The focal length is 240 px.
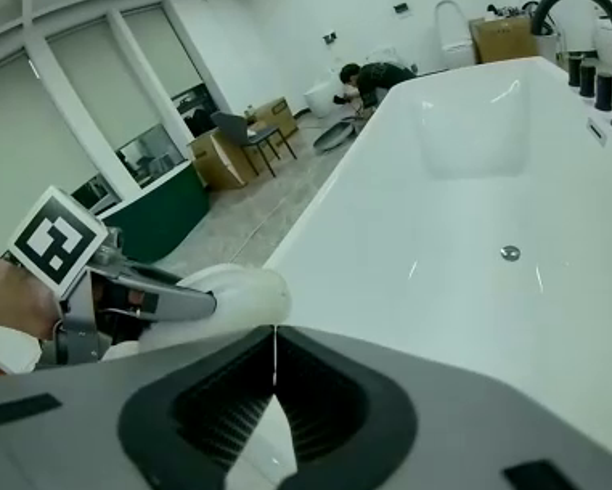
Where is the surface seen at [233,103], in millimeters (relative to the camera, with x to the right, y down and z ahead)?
(-929, -1842, 2736)

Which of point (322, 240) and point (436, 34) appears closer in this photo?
point (322, 240)

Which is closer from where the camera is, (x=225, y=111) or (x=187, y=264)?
(x=187, y=264)

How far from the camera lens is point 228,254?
157.8 cm

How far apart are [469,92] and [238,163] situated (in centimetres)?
199.7

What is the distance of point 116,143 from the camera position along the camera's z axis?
1.88m

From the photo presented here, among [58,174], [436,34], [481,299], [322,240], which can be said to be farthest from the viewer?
[436,34]

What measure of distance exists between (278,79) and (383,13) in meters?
1.82

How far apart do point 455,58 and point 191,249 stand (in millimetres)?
3206

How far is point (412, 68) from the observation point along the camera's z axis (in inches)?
81.62

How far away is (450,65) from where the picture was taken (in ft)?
6.56

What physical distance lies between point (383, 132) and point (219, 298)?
2.524 feet

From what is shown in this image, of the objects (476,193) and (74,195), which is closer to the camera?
(476,193)

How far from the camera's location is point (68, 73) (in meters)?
1.31

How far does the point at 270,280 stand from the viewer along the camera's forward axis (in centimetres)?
28.5

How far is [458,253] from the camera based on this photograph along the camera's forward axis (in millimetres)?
777

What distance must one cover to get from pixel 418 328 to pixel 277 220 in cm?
116.6

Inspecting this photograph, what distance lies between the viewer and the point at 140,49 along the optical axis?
171.6 cm

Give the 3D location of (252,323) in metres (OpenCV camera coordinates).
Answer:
(-0.057, 0.088, 0.263)

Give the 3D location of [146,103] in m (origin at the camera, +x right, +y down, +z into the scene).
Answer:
(-1.740, -1.521, 2.035)

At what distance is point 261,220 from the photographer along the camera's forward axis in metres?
1.72

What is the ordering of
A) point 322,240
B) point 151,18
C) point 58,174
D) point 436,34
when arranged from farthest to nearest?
1. point 436,34
2. point 151,18
3. point 58,174
4. point 322,240

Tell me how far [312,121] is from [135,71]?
2369 millimetres
